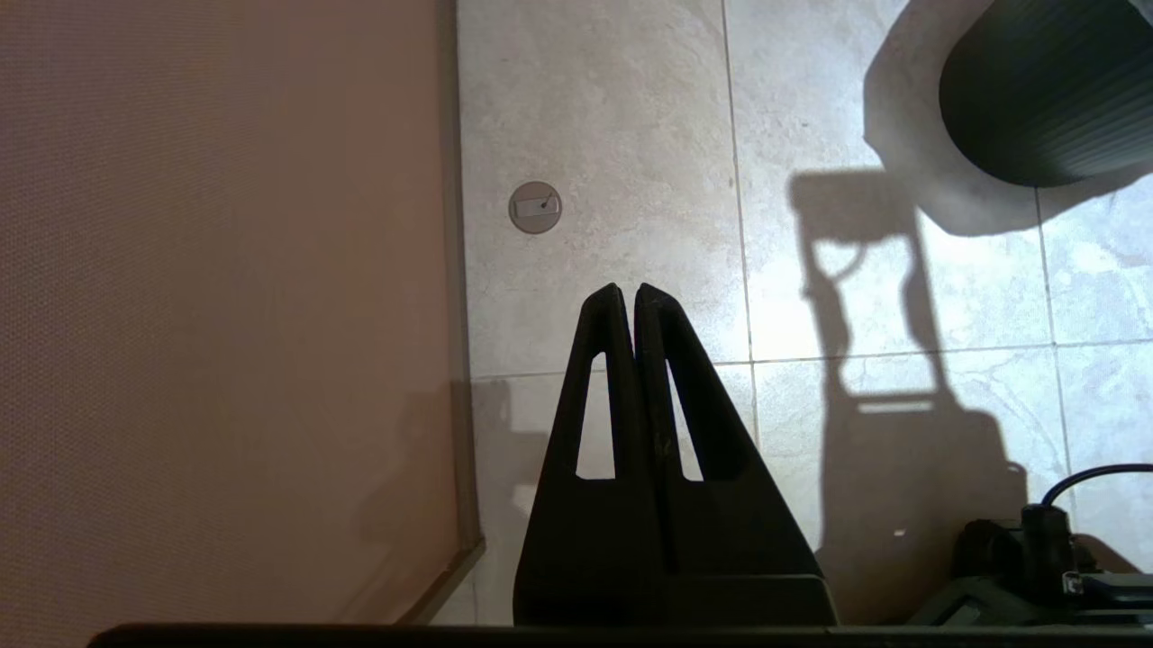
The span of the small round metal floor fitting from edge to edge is 2.3 inches.
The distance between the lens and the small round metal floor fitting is 25.5 inches.
